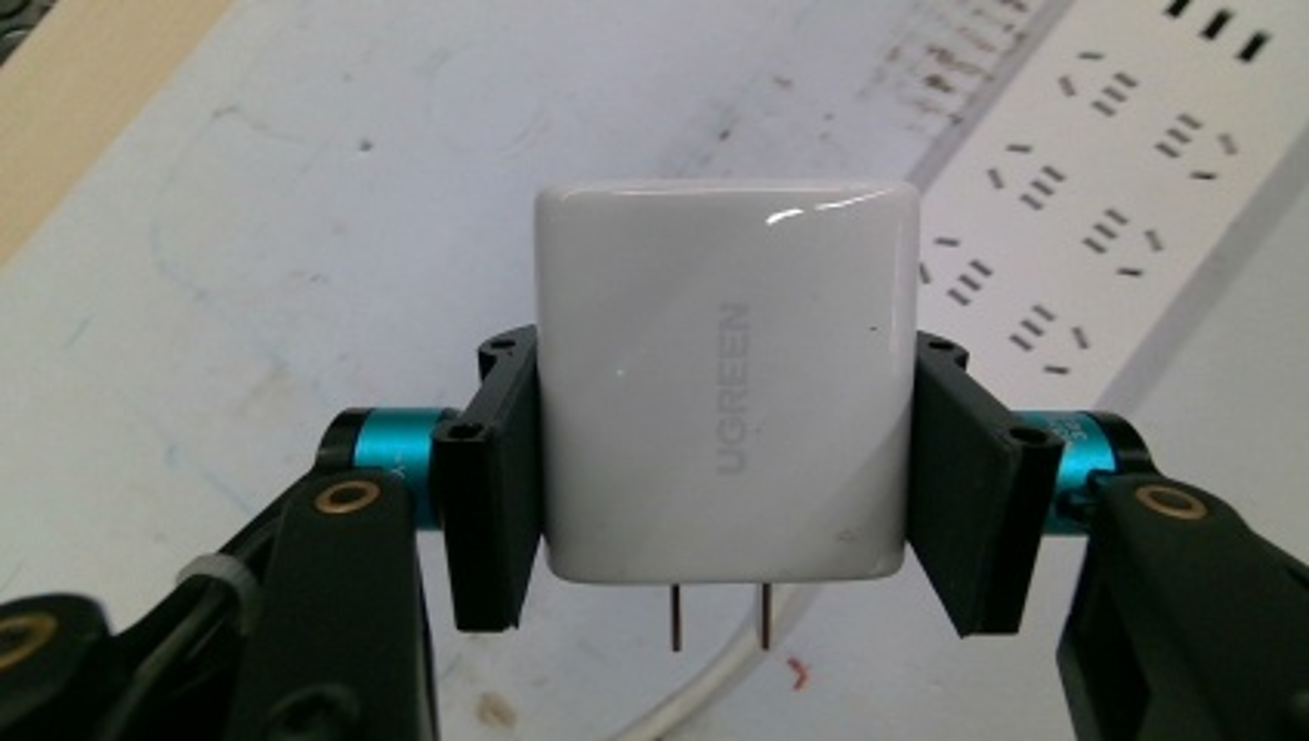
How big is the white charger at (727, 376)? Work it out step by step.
True span ≈ 5.5 cm
Edge pixels: (727, 183), (727, 581)
Apparent span = 581 - 183 = 398 px
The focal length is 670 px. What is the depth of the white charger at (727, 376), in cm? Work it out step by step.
Distance = focal length × true span / apparent span = 670 × 5.5 / 398 = 9.3 cm
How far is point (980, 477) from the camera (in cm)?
7.7
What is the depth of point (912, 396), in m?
0.09
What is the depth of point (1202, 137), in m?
0.22
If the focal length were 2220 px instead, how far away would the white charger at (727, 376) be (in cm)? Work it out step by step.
Distance = focal length × true span / apparent span = 2220 × 5.5 / 398 = 30.7 cm
